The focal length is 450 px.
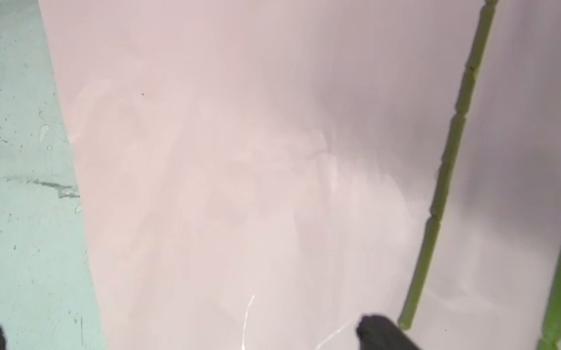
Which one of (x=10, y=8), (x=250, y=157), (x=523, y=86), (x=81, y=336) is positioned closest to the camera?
(x=523, y=86)

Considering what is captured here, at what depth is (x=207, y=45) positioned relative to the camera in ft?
0.729

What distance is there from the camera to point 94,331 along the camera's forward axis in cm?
23.9

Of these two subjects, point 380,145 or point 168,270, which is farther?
point 168,270

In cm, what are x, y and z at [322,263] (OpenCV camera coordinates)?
(1.4, 3.2, 20.1)

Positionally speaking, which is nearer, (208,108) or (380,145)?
(380,145)

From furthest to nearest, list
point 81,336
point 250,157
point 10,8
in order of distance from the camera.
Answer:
point 10,8
point 81,336
point 250,157

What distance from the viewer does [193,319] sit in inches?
8.66

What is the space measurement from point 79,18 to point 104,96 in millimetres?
55

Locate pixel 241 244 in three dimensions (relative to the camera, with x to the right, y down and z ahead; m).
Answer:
(-0.020, 0.028, 0.213)

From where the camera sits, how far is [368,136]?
0.196m

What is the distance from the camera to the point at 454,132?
18.7 centimetres

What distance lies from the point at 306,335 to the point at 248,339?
0.084 feet

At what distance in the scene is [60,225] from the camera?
250 mm

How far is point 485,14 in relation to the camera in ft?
0.607

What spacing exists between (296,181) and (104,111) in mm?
118

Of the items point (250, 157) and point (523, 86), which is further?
point (250, 157)

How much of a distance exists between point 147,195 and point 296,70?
0.317 ft

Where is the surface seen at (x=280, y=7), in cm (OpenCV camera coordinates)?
(0.0, -7.5, 21.0)

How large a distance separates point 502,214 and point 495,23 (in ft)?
0.213

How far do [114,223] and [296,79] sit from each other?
120 mm

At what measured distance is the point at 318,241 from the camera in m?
0.202

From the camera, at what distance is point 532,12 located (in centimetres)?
18.1
